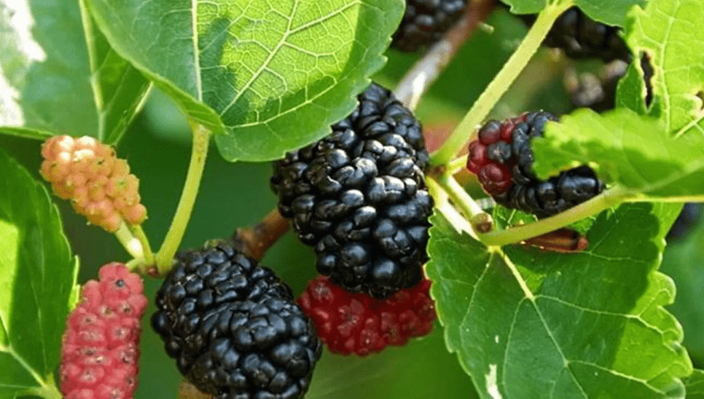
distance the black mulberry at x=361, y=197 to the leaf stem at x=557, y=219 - 0.02 metres.
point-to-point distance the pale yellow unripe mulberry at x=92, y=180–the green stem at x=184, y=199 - 0.01 metres.
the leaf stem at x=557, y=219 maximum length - 0.02 metres.
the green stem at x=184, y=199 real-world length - 0.02 metres.
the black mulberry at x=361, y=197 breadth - 0.02 metres.
